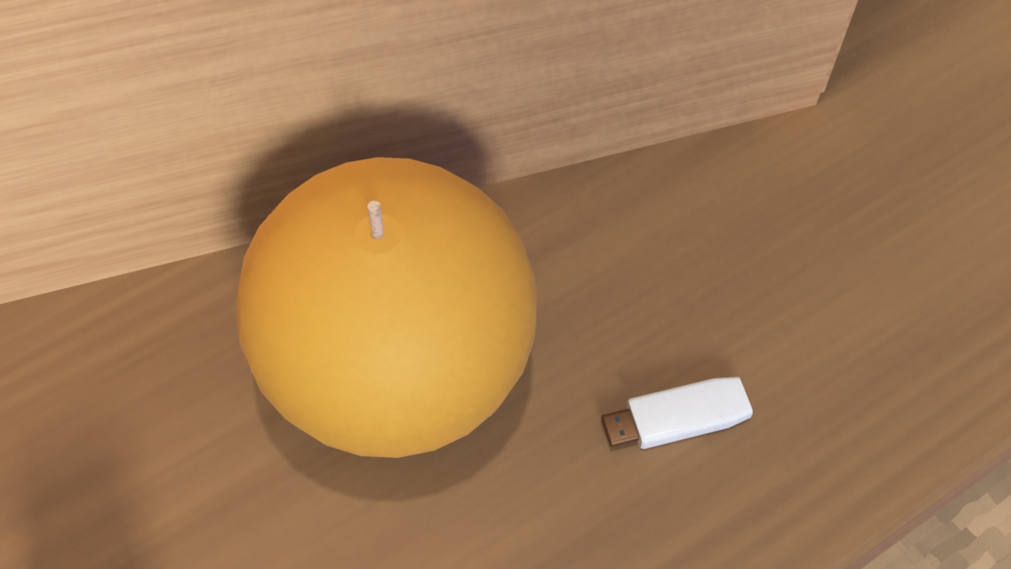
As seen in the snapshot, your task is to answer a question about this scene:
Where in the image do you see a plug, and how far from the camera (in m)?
(679, 413), 0.296 m

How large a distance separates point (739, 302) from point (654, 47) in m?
0.07

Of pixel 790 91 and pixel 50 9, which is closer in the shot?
pixel 50 9

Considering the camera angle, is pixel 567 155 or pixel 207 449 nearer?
pixel 207 449

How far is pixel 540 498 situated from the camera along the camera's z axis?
29.1 centimetres

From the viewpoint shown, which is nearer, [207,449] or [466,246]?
[466,246]

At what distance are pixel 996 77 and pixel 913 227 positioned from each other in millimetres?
60

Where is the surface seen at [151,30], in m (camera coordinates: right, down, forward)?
(-0.071, -0.051, 0.251)

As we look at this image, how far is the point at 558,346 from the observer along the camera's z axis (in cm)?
31.0

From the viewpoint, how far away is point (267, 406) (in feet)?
0.99

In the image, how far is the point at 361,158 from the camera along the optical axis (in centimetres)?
30.8

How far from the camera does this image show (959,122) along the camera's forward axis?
347 mm

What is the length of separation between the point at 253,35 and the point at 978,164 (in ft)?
0.65

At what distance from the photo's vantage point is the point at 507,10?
0.28 metres

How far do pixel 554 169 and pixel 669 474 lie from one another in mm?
91

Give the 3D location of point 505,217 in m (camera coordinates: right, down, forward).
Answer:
(0.000, -0.015, 0.276)

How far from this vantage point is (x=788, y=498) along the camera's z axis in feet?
0.96

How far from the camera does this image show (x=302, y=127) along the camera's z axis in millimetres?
291
